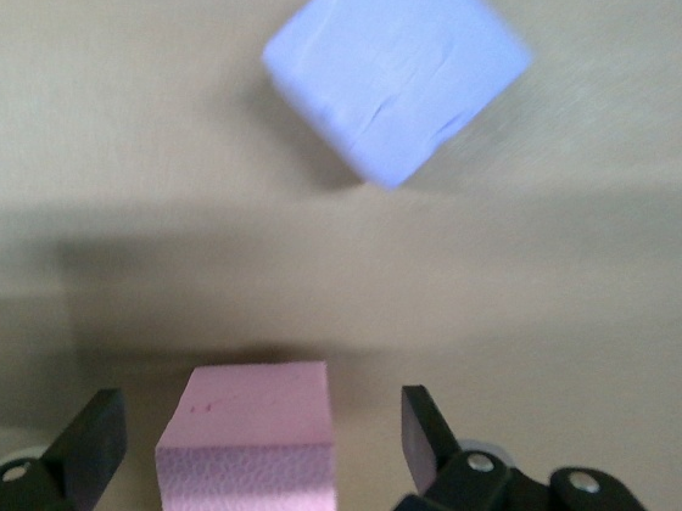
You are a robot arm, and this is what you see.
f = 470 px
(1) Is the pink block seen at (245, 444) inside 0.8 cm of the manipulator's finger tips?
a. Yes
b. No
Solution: b
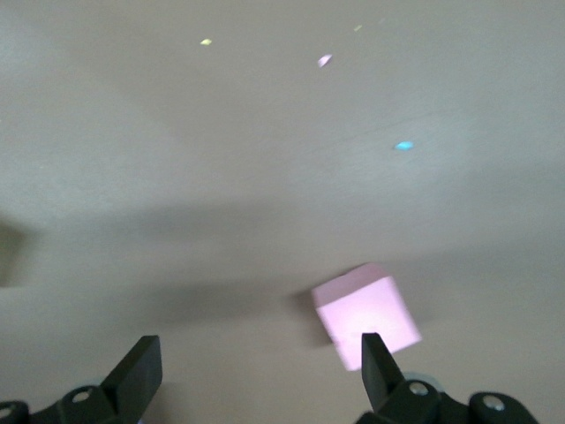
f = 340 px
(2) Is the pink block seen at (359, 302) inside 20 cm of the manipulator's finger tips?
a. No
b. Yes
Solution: b
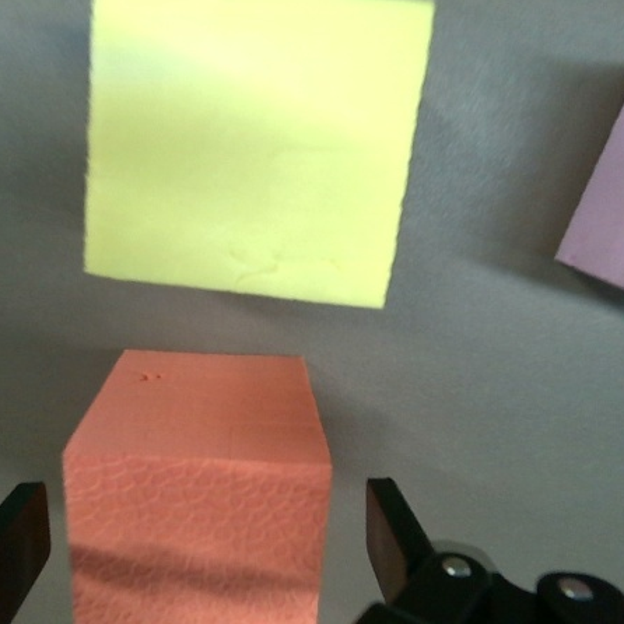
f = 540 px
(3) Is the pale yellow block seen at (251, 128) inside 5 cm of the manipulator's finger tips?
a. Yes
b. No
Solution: b
